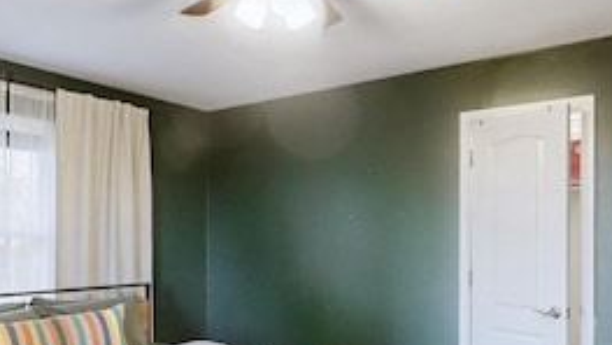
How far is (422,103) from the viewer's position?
3.97m

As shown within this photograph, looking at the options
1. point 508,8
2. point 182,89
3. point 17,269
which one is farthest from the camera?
point 182,89

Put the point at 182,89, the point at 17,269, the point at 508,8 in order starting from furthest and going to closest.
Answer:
the point at 182,89
the point at 17,269
the point at 508,8

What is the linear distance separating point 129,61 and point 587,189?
2.79 meters

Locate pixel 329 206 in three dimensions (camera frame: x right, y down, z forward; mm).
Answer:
(158, 264, 4284)

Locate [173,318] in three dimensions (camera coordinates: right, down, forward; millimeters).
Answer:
(-1066, 1169, 4508)

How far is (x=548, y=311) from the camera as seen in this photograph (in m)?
3.28

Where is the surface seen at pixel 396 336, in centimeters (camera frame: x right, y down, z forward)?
(60, 112, 388)

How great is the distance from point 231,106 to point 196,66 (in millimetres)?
1090

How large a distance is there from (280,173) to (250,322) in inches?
48.0

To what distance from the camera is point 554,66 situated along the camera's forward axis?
3.52 meters

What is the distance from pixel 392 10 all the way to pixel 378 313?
202cm

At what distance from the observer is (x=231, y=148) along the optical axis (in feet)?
16.0

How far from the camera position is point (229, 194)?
484 centimetres

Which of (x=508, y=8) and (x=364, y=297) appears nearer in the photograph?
(x=508, y=8)

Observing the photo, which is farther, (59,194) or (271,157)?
(271,157)

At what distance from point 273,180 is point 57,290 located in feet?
5.89

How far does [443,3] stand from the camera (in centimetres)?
288

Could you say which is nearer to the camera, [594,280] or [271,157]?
[594,280]

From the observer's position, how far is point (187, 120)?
16.0 ft

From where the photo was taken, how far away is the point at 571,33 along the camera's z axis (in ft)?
10.9

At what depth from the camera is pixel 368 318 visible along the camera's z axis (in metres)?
4.01

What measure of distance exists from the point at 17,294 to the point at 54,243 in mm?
415
